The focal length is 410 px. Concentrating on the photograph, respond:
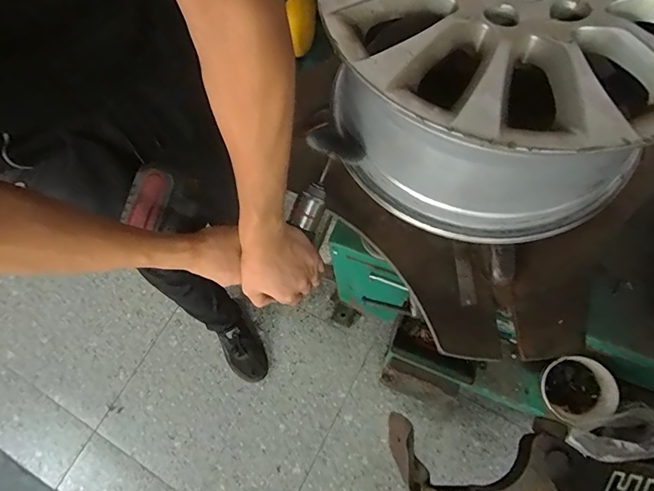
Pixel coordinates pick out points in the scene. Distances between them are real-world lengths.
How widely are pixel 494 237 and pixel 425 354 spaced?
0.30 m

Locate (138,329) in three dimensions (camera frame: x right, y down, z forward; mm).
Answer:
(-608, 272, 1332)

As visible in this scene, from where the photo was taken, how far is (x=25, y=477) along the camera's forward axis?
1168mm

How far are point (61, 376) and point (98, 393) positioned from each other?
0.14 metres

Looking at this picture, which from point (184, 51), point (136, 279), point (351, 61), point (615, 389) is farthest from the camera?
point (136, 279)

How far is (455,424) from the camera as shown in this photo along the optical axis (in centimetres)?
113.7

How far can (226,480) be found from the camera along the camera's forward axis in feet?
3.71

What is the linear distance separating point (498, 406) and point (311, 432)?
53.0 centimetres

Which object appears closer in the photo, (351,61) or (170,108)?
(351,61)

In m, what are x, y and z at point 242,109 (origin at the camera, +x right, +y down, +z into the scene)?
(-0.074, -0.119, 0.362)

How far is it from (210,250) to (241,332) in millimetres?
730

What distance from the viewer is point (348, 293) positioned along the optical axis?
3.784 ft

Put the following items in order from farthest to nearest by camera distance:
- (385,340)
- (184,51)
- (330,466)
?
(385,340)
(330,466)
(184,51)

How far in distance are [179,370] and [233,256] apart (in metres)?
0.88

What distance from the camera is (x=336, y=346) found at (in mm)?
1245

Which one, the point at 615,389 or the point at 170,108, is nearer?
the point at 170,108

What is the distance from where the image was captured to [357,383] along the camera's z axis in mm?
1199

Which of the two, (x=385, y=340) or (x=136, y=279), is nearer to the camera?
(x=385, y=340)

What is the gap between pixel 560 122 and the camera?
1.235 ft

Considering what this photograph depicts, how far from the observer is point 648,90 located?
0.39 metres

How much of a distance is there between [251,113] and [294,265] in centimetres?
20.7

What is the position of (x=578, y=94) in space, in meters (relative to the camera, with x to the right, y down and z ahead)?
(0.224, -0.134, 0.370)

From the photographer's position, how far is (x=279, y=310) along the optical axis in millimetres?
1301
